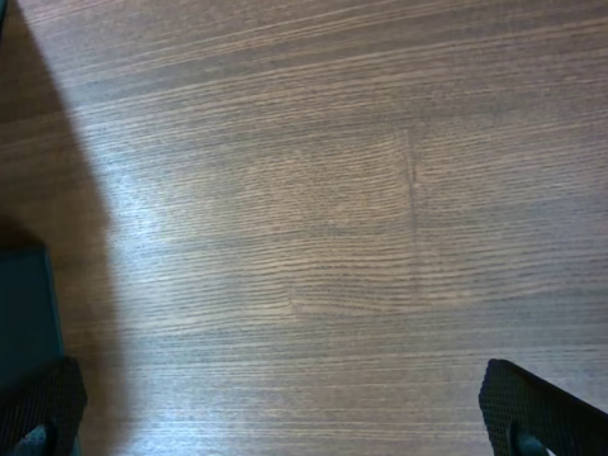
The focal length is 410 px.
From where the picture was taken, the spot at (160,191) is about 25.1 centimeters away.
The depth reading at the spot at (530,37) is 22.1 centimeters.
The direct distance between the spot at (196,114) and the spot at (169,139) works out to 2.3 centimeters.
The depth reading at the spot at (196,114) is 24.4 centimeters.
